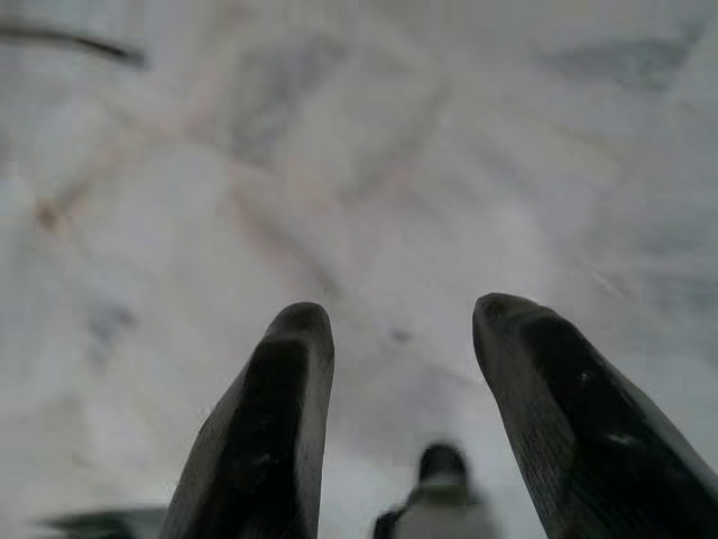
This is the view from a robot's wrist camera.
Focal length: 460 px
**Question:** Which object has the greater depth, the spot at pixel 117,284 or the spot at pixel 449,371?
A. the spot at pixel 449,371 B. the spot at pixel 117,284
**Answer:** B.

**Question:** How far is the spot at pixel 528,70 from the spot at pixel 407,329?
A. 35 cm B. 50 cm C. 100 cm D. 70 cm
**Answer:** B.

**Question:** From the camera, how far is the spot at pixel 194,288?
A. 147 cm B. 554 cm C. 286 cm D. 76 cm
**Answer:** D.

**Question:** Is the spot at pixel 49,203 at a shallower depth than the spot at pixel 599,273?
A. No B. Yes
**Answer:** A.

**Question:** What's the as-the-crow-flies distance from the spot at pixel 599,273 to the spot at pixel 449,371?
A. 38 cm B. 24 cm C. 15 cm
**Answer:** B.

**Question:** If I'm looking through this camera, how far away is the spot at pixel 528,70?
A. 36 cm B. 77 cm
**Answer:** B.

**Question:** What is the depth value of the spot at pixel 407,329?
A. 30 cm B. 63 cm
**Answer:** B.

